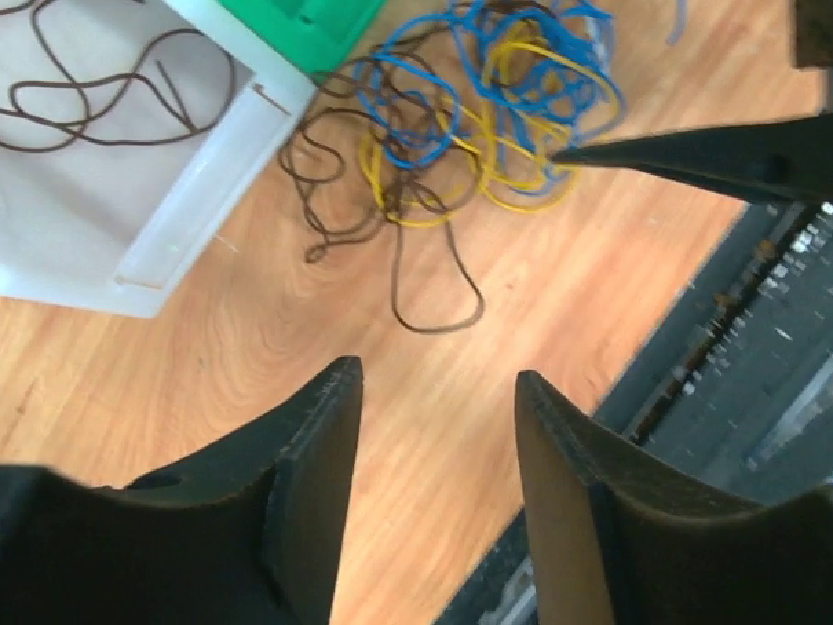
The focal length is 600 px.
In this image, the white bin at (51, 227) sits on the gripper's left.
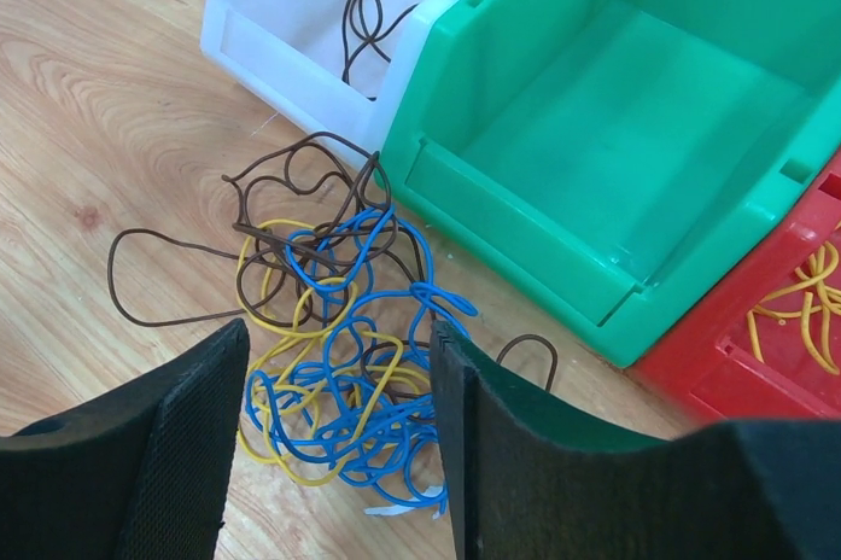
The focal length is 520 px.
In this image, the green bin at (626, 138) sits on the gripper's right.
